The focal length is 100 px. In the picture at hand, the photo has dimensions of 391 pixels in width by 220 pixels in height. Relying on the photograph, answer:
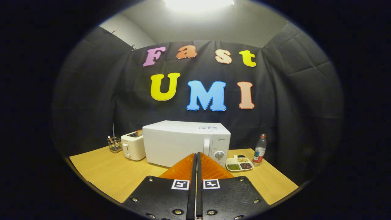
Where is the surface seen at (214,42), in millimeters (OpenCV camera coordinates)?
(203, -995, 911)

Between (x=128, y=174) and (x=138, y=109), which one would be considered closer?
(x=128, y=174)

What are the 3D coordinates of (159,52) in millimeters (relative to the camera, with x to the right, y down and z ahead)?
(-459, -851, 915)

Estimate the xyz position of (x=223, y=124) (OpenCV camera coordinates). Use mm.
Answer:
(222, 104, 838)

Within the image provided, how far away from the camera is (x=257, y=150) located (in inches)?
16.57

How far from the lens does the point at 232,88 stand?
2.812 ft

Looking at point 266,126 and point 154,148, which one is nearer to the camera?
point 154,148

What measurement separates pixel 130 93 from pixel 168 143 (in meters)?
0.84

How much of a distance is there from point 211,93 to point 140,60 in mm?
983

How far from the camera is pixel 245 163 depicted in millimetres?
441

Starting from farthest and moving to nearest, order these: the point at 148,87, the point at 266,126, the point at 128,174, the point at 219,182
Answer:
the point at 148,87, the point at 266,126, the point at 128,174, the point at 219,182

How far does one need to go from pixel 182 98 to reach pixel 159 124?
0.40 meters

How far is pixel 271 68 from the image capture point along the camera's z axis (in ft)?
2.52

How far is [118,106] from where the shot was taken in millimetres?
840

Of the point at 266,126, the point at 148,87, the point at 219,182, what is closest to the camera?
the point at 219,182

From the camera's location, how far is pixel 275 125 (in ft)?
2.42

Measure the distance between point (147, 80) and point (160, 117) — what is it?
47.4cm

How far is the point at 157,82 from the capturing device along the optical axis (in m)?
0.88

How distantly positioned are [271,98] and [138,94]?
131.1 cm

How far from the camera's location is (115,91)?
0.80m

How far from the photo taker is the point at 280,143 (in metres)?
0.60

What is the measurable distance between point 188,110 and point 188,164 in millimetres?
766

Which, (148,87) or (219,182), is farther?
(148,87)
